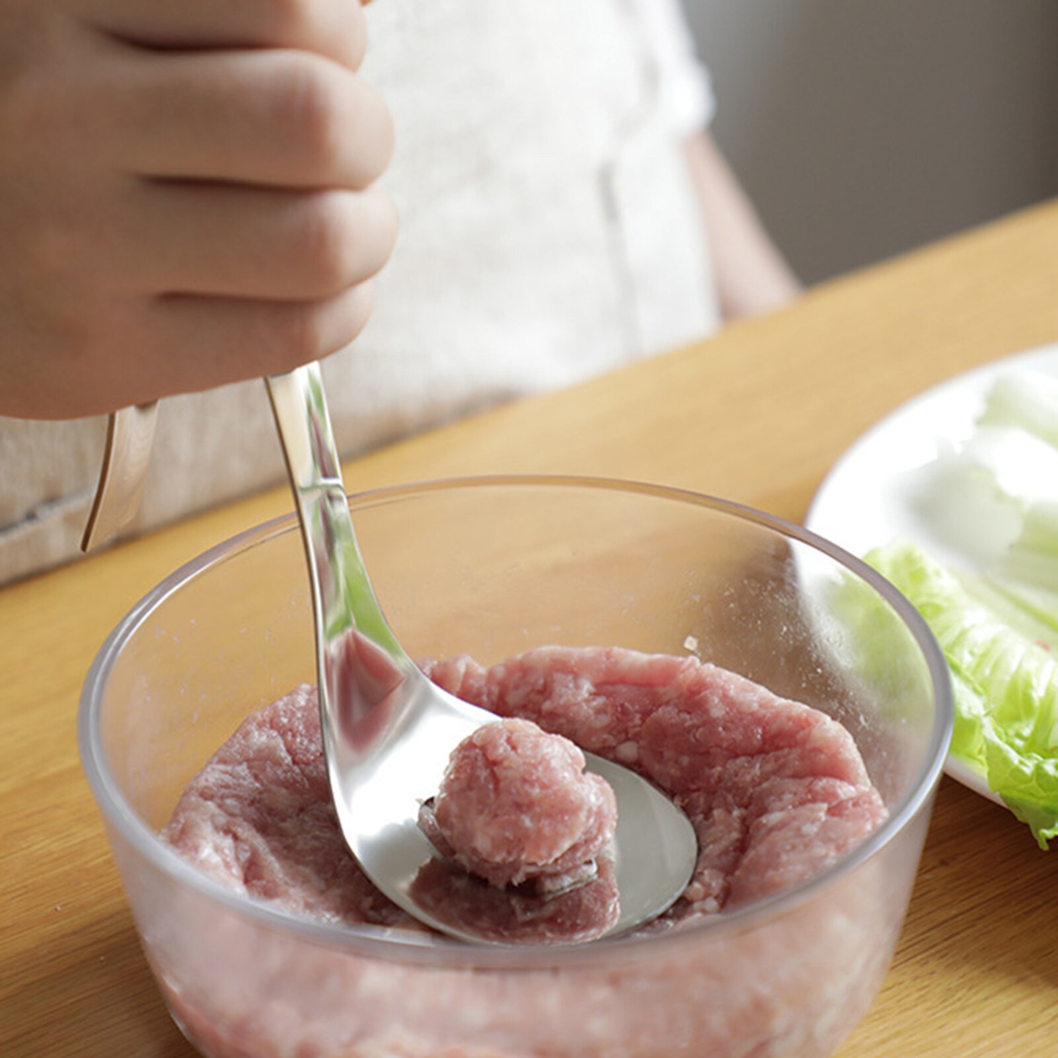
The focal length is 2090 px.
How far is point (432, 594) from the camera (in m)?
0.510
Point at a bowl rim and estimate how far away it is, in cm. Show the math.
Location: (439, 944)
Opposite edges: (84, 766), (947, 734)
Size in the image = √((947 - 84)² + (766 - 734)²) = 864 px
Real size ≈ 15.9 cm
Distance from the camera = focal length · real size / size in the image = 2090 · 15.9 / 864 = 38.5 cm
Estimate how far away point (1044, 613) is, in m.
0.551
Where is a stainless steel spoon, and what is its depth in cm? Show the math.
Location: (414, 711)
Opposite edges: (265, 381), (608, 931)
Size in the image = √((608 - 265)² + (931 - 381)²) = 648 px
Real size ≈ 13.8 cm
Distance from the camera = focal length · real size / size in the image = 2090 · 13.8 / 648 = 44.5 cm
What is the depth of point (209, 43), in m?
0.404
